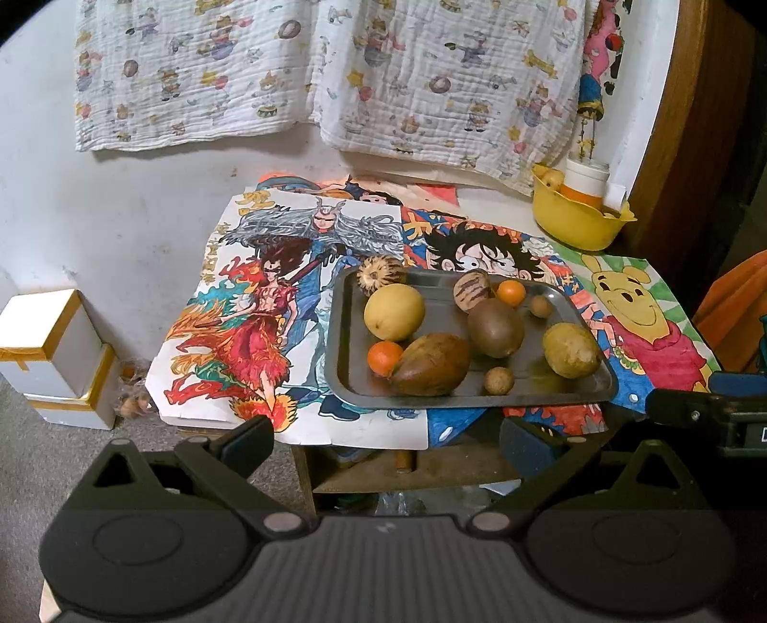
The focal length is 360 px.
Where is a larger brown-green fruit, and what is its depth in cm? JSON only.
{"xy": [432, 366], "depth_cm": 27.1}
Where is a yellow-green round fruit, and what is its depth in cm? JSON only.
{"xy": [395, 310], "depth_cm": 32.0}
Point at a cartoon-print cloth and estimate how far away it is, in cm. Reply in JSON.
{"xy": [456, 83], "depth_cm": 47.9}
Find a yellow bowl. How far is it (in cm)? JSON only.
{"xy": [576, 224], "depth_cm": 51.3}
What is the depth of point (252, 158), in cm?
56.1
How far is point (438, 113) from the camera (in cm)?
51.7
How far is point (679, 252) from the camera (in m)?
0.584
